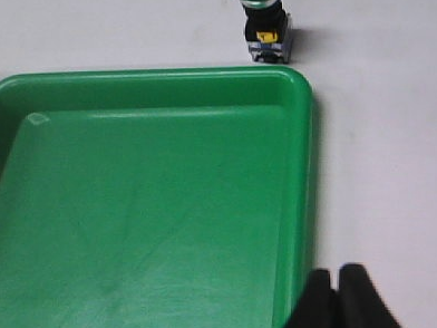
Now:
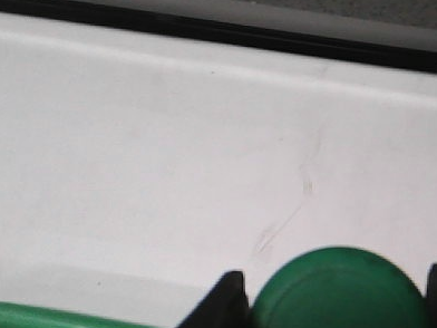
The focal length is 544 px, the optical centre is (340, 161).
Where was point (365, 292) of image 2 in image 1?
moved
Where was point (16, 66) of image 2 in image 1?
out of view
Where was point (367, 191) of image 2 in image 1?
out of view
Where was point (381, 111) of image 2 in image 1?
out of view
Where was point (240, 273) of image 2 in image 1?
on the gripper
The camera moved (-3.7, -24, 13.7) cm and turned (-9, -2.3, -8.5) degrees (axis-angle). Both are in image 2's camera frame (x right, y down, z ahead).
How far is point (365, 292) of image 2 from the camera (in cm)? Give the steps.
In image 1: it moved, so can't triangulate
Estimated depth ≈ 10.6 cm
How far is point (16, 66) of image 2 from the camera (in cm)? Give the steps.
In image 1: out of view, so can't triangulate
Estimated depth ≈ 35.5 cm
